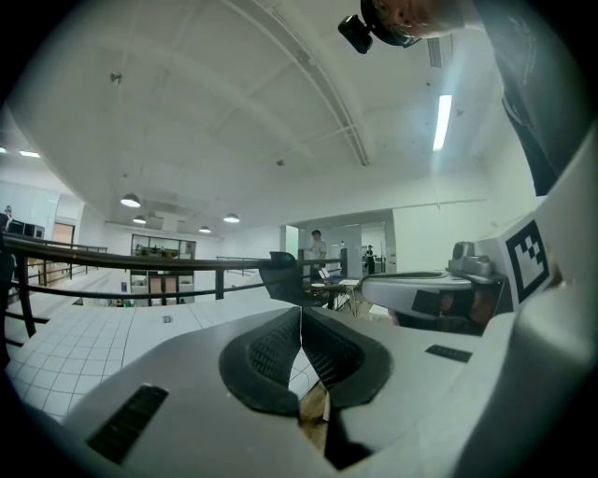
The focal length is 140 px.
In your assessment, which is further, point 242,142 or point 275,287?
point 242,142

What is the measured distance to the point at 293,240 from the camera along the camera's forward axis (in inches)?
207.48

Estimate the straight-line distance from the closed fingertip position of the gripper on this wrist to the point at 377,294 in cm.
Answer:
7.3

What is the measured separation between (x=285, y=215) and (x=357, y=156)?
8.869 feet

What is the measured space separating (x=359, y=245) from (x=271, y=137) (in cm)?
439.0

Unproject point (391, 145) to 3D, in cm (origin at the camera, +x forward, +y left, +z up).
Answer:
(253.4, -211.1, 211.6)

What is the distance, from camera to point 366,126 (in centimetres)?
215.6

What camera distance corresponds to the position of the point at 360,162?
313.9 cm

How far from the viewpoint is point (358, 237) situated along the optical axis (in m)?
4.984

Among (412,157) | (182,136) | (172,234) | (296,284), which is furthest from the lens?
(172,234)

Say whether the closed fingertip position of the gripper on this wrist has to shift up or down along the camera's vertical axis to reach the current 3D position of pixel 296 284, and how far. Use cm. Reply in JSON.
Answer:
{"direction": "down", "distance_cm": 42.0}

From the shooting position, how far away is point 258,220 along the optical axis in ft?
16.832

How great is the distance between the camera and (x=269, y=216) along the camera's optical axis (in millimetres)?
4858

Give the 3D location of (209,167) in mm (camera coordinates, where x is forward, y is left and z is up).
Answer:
(3333, 2519, 1973)

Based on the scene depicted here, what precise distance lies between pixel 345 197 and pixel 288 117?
7.596ft

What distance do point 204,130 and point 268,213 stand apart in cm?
316.8

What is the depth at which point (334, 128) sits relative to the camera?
7.799ft

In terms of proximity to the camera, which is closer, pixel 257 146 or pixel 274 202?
pixel 257 146

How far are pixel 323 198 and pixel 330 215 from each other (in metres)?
0.532

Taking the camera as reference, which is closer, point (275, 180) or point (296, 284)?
point (296, 284)

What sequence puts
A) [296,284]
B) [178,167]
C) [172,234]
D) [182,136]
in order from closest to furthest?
[296,284] → [182,136] → [178,167] → [172,234]

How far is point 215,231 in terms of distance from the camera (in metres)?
5.983

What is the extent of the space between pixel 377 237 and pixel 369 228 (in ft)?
1.514

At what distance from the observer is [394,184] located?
9.448 ft

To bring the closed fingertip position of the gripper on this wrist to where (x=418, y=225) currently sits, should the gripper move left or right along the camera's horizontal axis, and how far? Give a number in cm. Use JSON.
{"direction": "right", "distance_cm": 262.3}

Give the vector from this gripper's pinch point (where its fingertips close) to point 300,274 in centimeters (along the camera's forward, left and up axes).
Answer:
(138.3, -0.2, -34.2)

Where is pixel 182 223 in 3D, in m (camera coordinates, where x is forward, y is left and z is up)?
(4.940, 4.925, 0.590)
